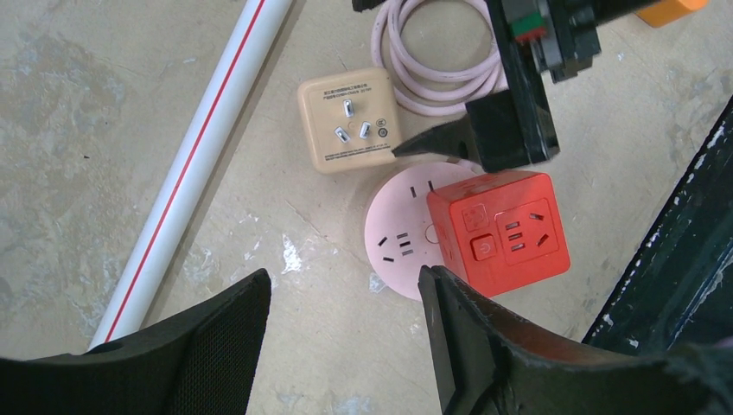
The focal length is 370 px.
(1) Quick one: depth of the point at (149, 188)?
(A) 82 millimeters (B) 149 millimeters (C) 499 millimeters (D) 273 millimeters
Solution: (D)
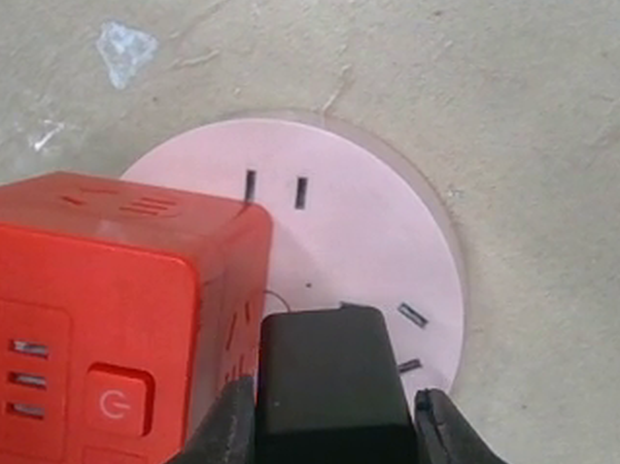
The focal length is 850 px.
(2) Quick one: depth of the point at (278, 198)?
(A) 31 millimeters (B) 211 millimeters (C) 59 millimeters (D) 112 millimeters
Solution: (B)
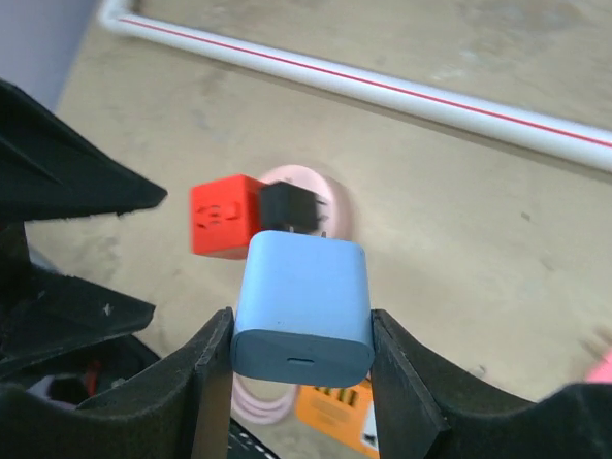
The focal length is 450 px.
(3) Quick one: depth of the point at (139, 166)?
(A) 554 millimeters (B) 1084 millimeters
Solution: (A)
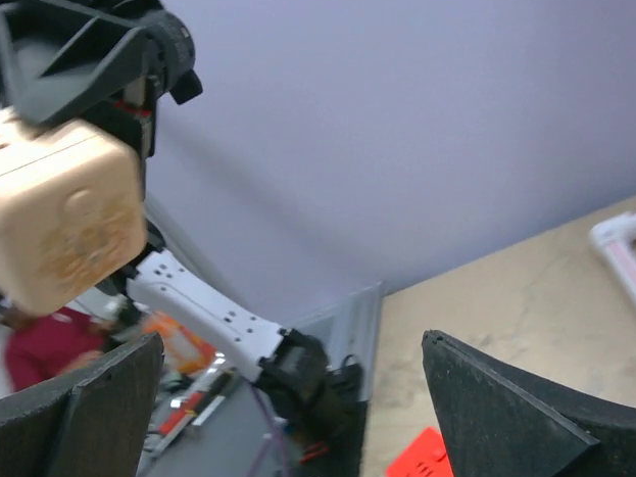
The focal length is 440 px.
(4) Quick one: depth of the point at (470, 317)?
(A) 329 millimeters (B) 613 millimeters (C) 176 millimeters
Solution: (B)
